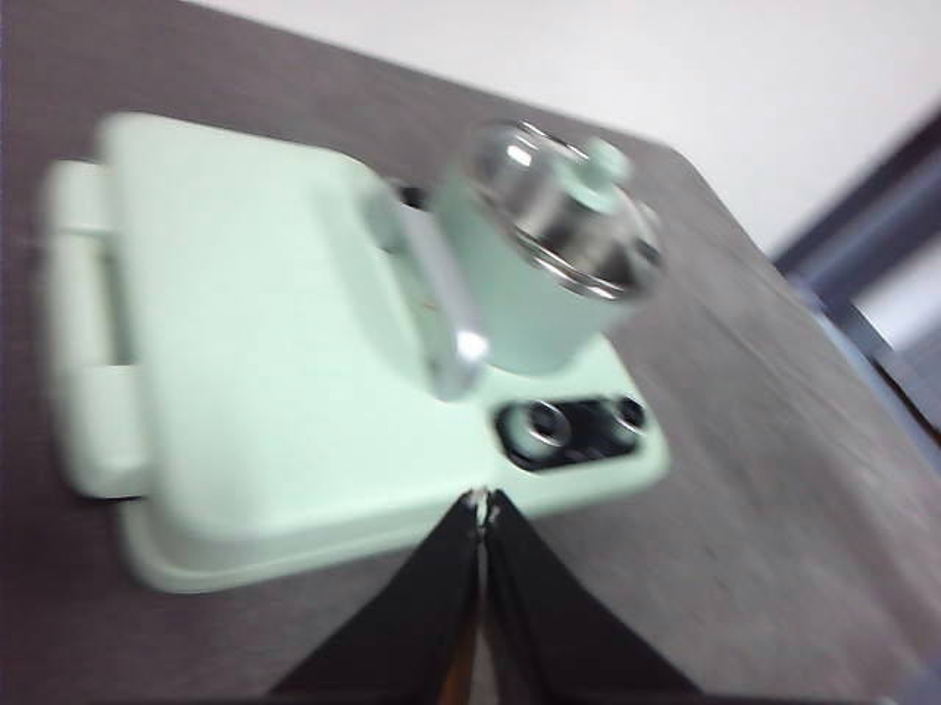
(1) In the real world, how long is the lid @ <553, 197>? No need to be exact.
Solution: about 152 mm
